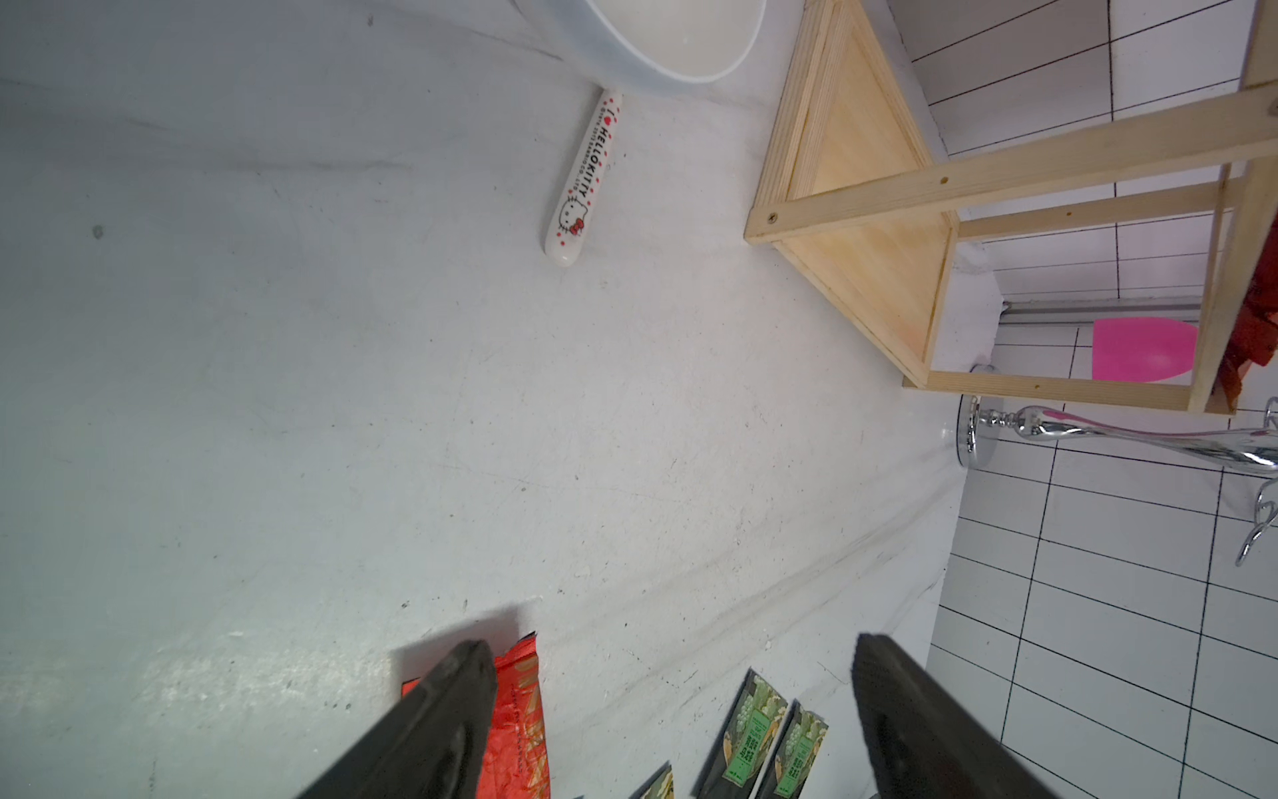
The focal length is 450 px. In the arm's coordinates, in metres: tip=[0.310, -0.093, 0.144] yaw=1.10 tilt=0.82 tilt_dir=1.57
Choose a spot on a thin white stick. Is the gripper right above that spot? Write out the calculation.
Thin white stick: pixel (580, 187)
Spot straight below the gripper: (449, 500)
Offset right in the image ≈ 0.061 m
Offset up in the image ≈ 0.127 m
Image right, in the arm's axes = (cos(yaw), sin(yaw)) = (cos(1.10), sin(1.10)) = (0.454, 0.891)
Image up, in the arm's axes = (-sin(yaw), cos(yaw)) = (-0.891, 0.454)
Move = offset right × image right + offset up × image up = 0.061 × (0.454, 0.891) + 0.127 × (-0.891, 0.454) = (-0.085, 0.112) m
Target = tip + move = (0.310, -0.093) + (-0.085, 0.112) = (0.225, 0.019) m
Distance to move = √((-0.085)² + 0.112²) = 0.141 m
Lined up (within 0.02 m)? 0.141 ≥ 0.02, so no
